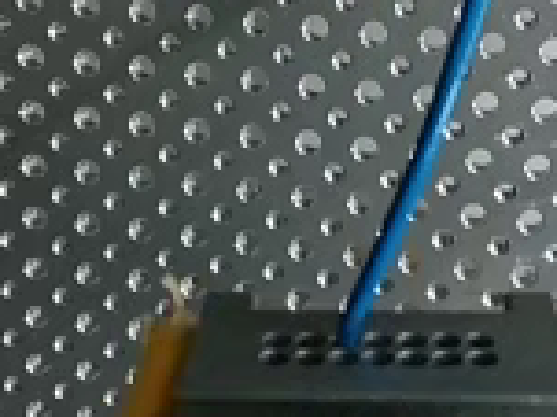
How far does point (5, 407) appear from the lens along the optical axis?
44.7cm

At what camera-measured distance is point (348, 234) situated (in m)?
0.395

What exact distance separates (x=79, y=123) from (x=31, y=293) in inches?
2.78

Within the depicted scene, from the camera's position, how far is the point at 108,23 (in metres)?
0.388

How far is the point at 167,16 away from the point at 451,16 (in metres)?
0.097

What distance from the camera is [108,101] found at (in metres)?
0.397

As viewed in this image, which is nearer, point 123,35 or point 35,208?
point 123,35

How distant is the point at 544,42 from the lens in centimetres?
36.0

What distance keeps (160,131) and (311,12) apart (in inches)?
2.73

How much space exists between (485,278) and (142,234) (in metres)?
0.126

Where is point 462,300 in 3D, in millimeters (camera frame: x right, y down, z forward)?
(66, 33, 394)

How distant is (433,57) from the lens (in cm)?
36.8

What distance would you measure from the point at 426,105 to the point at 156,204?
0.105 metres

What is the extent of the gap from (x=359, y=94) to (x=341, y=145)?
19 millimetres

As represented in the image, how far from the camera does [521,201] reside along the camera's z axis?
1.240 feet

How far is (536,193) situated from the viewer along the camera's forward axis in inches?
14.80

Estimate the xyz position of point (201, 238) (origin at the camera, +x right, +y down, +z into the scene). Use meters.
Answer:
(-0.028, 0.011, 0.410)

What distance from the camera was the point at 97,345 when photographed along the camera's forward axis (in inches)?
16.91

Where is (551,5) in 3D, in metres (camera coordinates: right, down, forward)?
(0.089, -0.066, 0.355)
